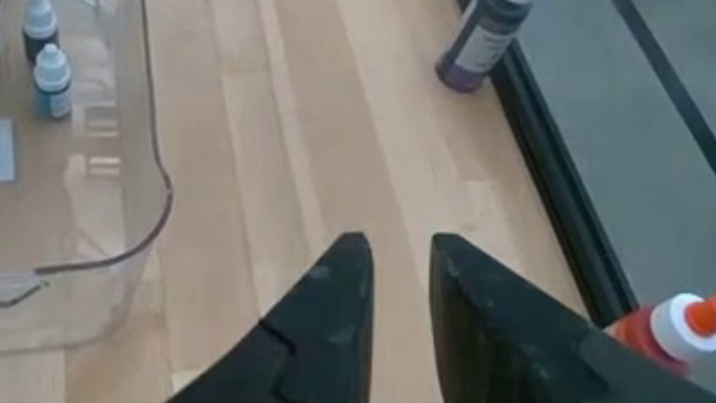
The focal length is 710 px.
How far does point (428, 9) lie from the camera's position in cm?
52.5

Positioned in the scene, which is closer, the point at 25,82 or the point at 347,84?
the point at 25,82

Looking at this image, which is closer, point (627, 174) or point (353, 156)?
point (353, 156)

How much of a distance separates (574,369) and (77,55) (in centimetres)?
40.4

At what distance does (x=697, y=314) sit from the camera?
319mm

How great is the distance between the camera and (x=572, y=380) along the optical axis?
0.065 metres

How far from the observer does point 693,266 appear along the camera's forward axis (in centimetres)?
164.6

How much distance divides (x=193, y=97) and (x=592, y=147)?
4.845 ft

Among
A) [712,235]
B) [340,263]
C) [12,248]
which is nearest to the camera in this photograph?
[340,263]

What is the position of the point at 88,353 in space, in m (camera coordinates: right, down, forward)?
(-0.127, 0.072, 0.331)

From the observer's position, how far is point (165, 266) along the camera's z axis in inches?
14.31

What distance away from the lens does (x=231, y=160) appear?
1.335 feet

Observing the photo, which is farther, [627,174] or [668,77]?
[668,77]

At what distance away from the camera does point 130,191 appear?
37.8 centimetres

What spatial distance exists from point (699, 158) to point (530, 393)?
1963 millimetres

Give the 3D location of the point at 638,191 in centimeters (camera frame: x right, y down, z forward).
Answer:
(65.9, -2.6, 171.0)

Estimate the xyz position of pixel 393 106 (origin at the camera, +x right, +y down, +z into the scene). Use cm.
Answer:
(2.2, -6.3, 46.6)

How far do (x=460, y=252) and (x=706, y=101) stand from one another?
2.104 m

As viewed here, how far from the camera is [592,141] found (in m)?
1.747

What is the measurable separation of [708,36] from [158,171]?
2.137 metres

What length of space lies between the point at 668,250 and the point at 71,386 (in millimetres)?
1567

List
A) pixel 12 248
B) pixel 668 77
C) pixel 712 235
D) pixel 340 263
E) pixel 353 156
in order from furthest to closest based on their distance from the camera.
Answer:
pixel 668 77 > pixel 712 235 > pixel 353 156 > pixel 12 248 > pixel 340 263

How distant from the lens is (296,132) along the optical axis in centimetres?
43.1
